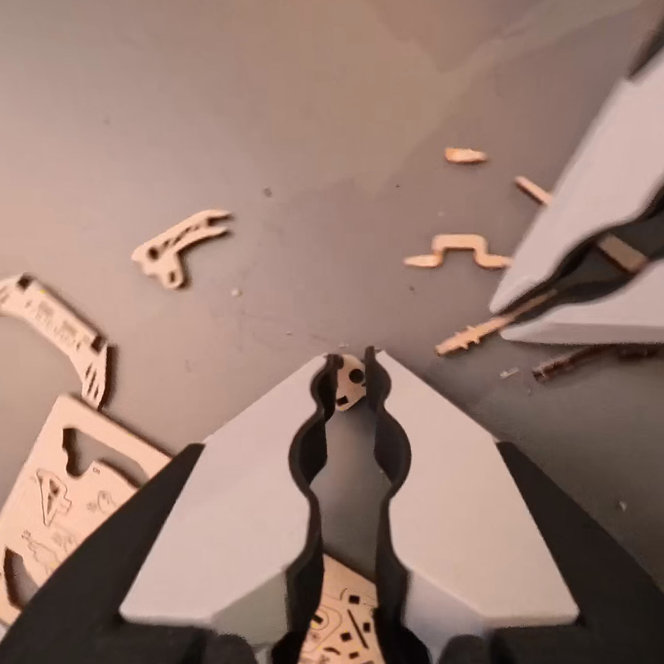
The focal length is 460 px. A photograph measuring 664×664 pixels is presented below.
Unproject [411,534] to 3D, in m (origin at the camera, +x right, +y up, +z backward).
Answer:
(0.013, -0.033, -0.070)

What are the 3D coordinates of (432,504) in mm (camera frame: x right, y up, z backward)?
(18, -31, -76)

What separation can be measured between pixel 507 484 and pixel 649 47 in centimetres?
8.8

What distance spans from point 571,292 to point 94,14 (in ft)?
0.568

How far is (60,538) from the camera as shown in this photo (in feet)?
0.534

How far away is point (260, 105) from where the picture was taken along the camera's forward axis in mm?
161

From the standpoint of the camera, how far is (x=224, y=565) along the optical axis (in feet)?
0.216

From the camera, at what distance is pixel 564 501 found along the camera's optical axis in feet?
0.248

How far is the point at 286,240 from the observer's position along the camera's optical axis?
6.27 inches

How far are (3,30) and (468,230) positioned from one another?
0.166 m

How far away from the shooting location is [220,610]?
0.059 m

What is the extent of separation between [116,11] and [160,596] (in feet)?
0.591

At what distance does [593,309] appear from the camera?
112mm

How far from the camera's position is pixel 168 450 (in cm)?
16.3

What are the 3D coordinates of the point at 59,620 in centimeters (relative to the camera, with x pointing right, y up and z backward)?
(-3.7, -4.0, -5.8)

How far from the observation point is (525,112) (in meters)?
0.151
